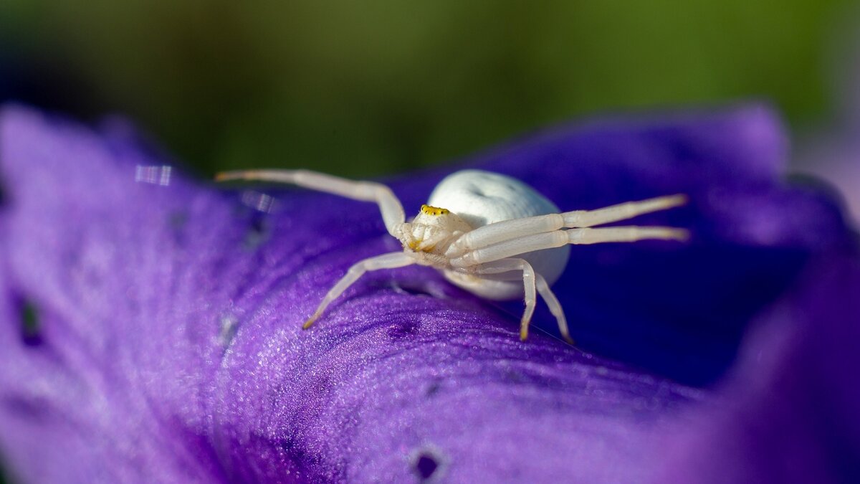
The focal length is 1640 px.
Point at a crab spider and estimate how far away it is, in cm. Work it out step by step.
Pixel: (481, 231)
Edges: (219, 180), (684, 239)
Apparent size = √((684 − 219)² + (239 − 180)²) = 469 px
True size ≈ 2.0 cm
Depth = focal length × true size ÷ apparent size = 1640 × 2.0 ÷ 469 = 7.0 cm
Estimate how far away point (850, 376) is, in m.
0.052
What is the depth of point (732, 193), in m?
0.087
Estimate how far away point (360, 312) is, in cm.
6.9
